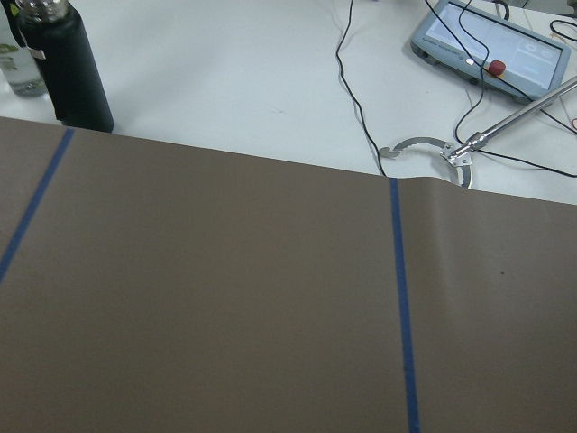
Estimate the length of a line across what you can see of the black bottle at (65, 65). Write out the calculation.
Real size ≈ 6.7 cm
Edge pixels: (41, 73), (93, 56)
Size in the image = sqrt((93 - 41)^2 + (73 - 56)^2) = 55 px
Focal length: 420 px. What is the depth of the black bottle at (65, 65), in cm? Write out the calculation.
Distance = focal length * real size / size in the image = 420 * 6.7 / 55 = 51.2 cm
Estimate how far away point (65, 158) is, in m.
0.480
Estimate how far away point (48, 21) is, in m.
0.481
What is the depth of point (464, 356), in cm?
41.7
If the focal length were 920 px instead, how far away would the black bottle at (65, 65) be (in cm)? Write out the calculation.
Distance = focal length * real size / size in the image = 920 * 6.7 / 55 = 112.1 cm
